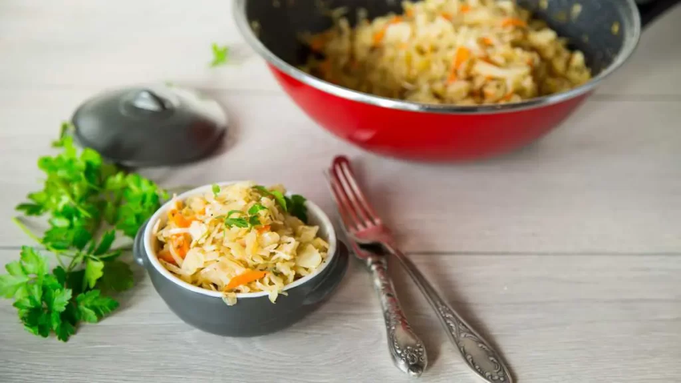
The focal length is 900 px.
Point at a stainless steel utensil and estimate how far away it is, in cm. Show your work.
Position in the image: (394, 316)
Opposite edges: (343, 226), (418, 375)
Apparent size = sqrt((418 - 343)^2 + (375 - 226)^2) = 167 px
Actual size: about 8.7 cm
Distance from the camera = focal length * actual size / apparent size = 900 * 8.7 / 167 = 46.9 cm
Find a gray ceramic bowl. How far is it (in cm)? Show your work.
Position in the image: (247, 303)
Opposite edges: (151, 280), (335, 287)
Apparent size = sqrt((335 - 151)^2 + (287 - 280)^2) = 184 px
Actual size: about 9.3 cm
Distance from the camera = focal length * actual size / apparent size = 900 * 9.3 / 184 = 45.5 cm
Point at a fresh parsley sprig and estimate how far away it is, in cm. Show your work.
Position in the image: (287, 202)
Opposite edges: (256, 185), (306, 213)
Apparent size = sqrt((306 - 256)^2 + (213 - 185)^2) = 57 px
Actual size: about 3.2 cm
Distance from the camera = focal length * actual size / apparent size = 900 * 3.2 / 57 = 50.5 cm
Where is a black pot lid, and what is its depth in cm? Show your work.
Position in the image: (149, 126)
Opposite edges: (74, 125), (226, 126)
Apparent size = sqrt((226 - 74)^2 + (126 - 125)^2) = 152 px
Actual size: about 10.2 cm
Distance from the camera = focal length * actual size / apparent size = 900 * 10.2 / 152 = 60.4 cm
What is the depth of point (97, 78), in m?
0.693
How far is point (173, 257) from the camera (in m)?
0.463
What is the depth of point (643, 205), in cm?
58.9
